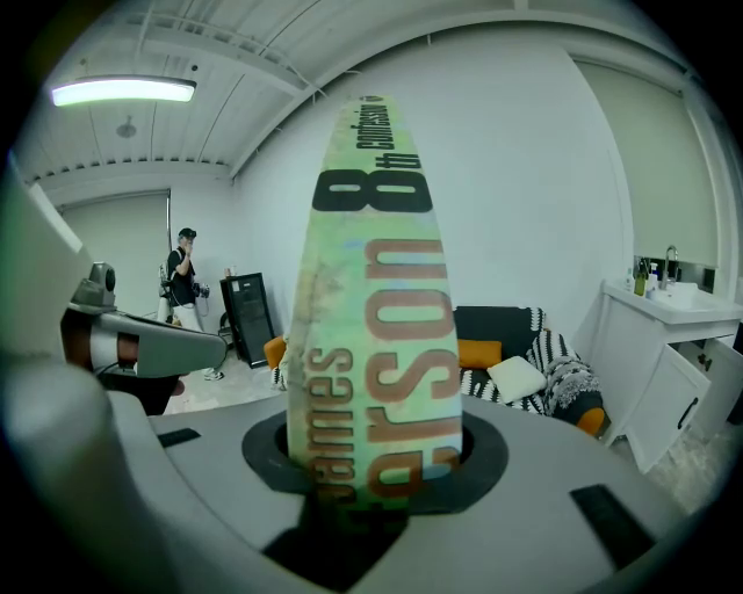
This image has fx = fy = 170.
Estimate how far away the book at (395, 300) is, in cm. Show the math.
Actual span ≈ 6.0 cm
Opposite edges: (294, 306), (450, 298)
Span in the image = √((450 - 294)² + (306 - 298)²) = 156 px
Distance = focal length · actual span / span in the image = 170 · 6.0 / 156 = 6.5 cm
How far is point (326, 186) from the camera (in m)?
0.081
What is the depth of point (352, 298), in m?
0.066
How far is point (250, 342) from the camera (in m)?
1.736
